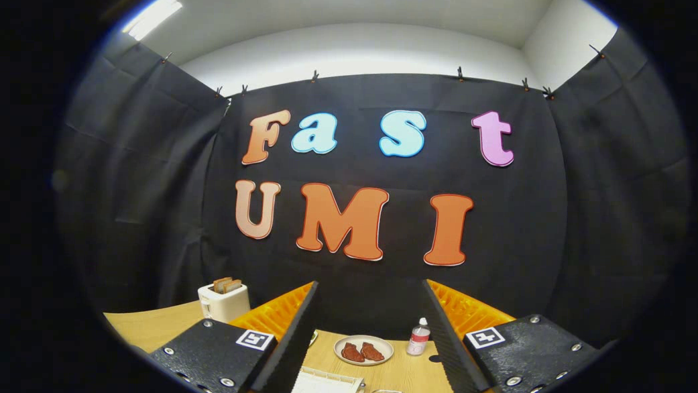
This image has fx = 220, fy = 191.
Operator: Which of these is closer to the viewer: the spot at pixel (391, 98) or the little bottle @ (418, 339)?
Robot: little bottle @ (418, 339)
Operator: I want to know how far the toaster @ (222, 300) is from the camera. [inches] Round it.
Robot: 22
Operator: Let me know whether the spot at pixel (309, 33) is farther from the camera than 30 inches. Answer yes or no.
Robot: Yes.
